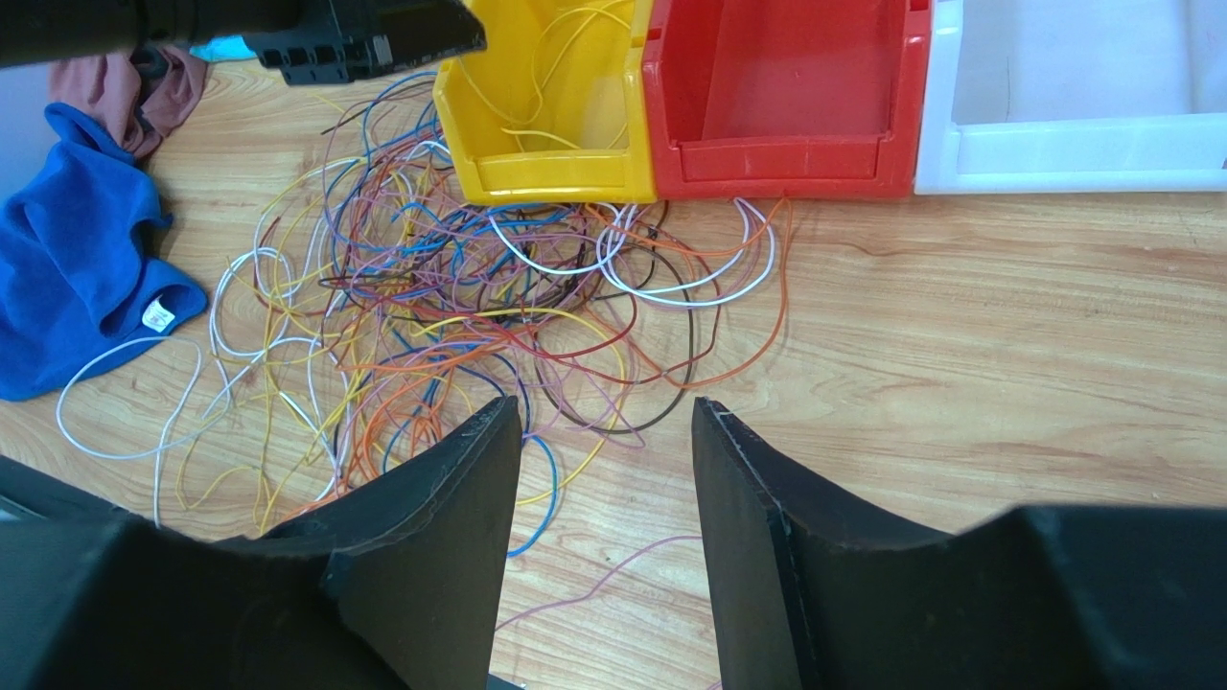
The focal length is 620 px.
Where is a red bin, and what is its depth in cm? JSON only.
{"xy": [781, 78], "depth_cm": 34.9}
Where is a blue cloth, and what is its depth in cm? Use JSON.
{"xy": [82, 281], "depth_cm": 52.3}
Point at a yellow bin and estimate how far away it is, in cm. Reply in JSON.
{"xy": [539, 99], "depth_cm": 40.9}
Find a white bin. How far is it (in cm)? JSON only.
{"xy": [1076, 97], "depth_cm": 28.7}
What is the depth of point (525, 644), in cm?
31.3
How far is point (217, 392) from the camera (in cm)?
45.5
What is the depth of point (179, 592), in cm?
3.8
